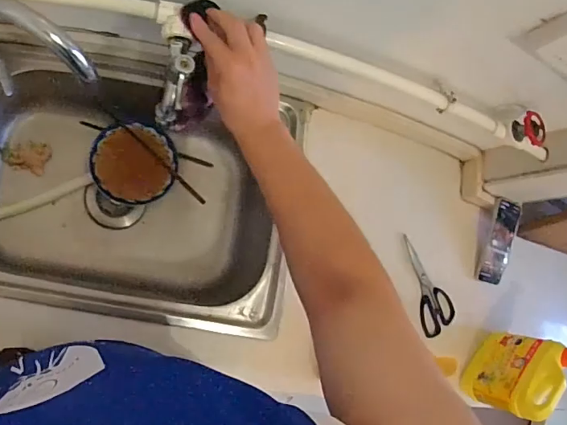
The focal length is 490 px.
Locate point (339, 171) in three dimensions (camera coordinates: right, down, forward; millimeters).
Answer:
(96, -69, 824)

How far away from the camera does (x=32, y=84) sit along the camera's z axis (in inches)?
28.41

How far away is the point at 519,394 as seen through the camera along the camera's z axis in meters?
0.744

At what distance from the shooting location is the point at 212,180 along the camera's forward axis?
89.1cm

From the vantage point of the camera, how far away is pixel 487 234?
36.61 inches

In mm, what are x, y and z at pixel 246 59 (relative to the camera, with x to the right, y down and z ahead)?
(-29, -157, 498)

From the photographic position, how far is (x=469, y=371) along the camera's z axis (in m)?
0.901

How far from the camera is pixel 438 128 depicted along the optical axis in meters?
0.882

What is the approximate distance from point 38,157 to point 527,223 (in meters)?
0.996

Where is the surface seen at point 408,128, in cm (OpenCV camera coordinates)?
(23.5, -15.0, 87.0)

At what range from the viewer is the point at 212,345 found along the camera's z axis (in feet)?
2.308

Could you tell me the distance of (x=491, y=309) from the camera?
3.123ft

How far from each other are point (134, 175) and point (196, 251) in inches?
6.65

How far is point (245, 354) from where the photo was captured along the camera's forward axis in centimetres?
72.3
